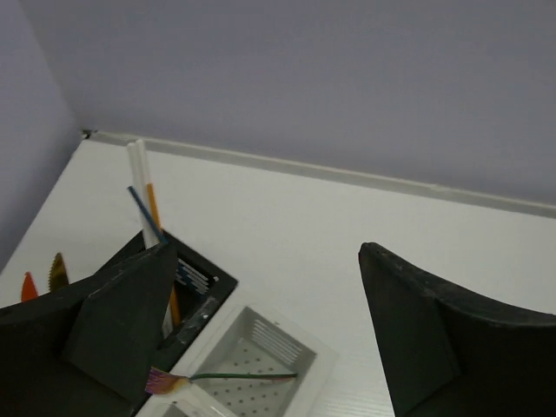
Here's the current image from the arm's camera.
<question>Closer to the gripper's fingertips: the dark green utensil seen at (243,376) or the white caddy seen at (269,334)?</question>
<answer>The white caddy</answer>
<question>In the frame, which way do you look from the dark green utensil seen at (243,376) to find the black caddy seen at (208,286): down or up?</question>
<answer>Up</answer>
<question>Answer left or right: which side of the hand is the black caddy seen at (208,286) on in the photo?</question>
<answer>Left</answer>
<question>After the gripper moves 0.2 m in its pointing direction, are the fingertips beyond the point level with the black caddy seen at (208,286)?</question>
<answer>Yep</answer>
